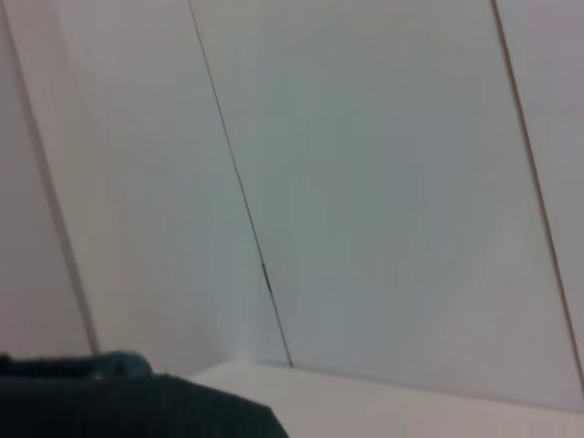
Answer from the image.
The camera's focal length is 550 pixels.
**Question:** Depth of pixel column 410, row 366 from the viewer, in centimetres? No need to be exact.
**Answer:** 55 centimetres.

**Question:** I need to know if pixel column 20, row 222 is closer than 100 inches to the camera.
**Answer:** Yes.

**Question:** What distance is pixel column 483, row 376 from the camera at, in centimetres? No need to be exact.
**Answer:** 49 centimetres.

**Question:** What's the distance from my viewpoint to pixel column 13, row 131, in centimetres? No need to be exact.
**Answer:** 130 centimetres.

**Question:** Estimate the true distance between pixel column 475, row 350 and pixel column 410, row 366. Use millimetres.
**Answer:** 79 millimetres.

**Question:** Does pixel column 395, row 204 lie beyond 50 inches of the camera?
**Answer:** No.

